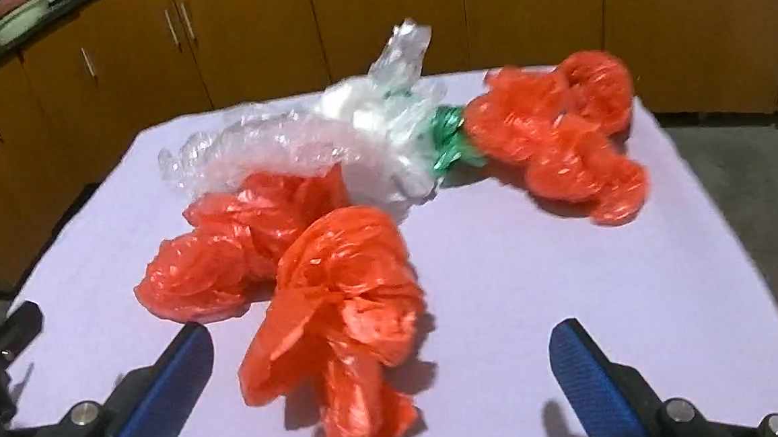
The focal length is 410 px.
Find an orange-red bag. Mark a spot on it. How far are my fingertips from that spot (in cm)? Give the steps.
Where the fingertips would meet: at (386, 326), depth ≈ 12.9 cm
Orange-red bag: at (346, 306), depth ≈ 16.0 cm
Forward = object depth − fingertip depth = 16.0 − 12.9 = 3.1 cm
Right of the fingertips ≈ -1.6 cm
Down from the fingertips ≈ 0.0 cm
Distance = √(forward² + right² + down²) = √(3.1² + (-1.6)² + 0.0²) = 3.5 cm
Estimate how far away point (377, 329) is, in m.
0.15
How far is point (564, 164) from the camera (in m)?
0.23
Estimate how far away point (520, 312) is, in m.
0.20
